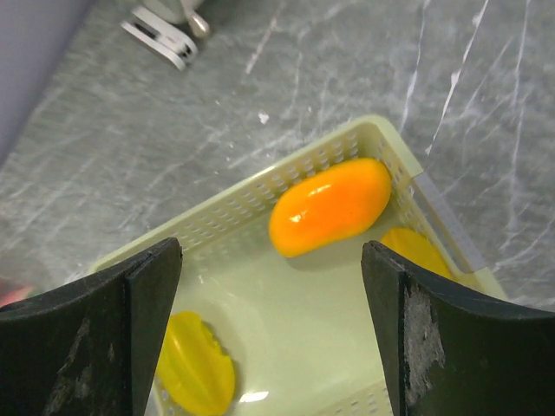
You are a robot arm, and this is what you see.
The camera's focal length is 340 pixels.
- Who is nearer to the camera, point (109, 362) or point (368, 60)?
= point (109, 362)
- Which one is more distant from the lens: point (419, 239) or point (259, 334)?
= point (259, 334)
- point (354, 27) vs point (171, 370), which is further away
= point (354, 27)
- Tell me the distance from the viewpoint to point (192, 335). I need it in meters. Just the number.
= 0.308
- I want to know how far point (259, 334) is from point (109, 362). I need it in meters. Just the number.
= 0.258
